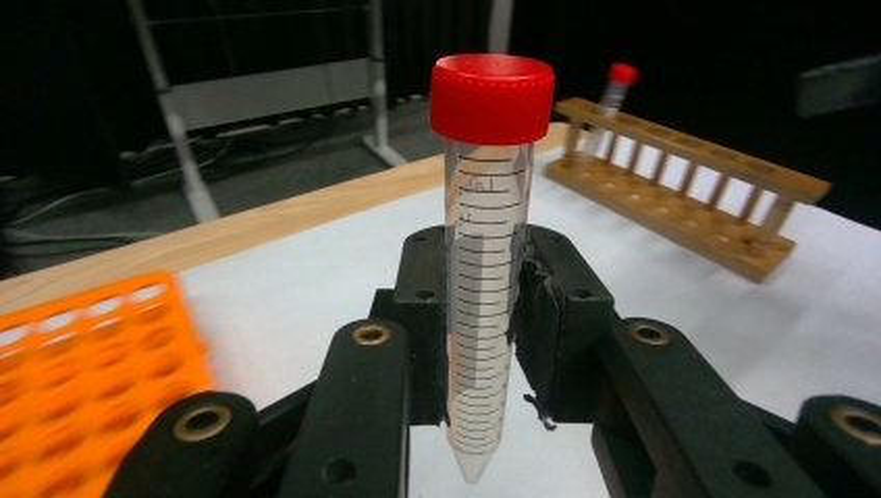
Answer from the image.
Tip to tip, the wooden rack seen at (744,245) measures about 8.4 inches.
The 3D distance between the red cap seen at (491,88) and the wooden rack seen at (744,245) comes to 16.8 inches.
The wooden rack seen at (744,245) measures 3.6 inches across.
